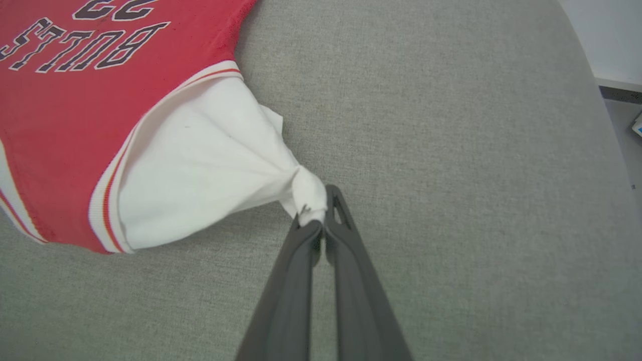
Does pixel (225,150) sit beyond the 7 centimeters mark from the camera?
Yes.
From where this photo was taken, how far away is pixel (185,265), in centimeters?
16.4 centimeters from the camera.
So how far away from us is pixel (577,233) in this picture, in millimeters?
Roughly 167 millimeters.
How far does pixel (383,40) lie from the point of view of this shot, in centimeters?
It's roughly 22.7 centimeters from the lens.
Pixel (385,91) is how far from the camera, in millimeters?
About 205 millimeters.
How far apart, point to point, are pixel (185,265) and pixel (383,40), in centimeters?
Roughly 24.9 centimeters.
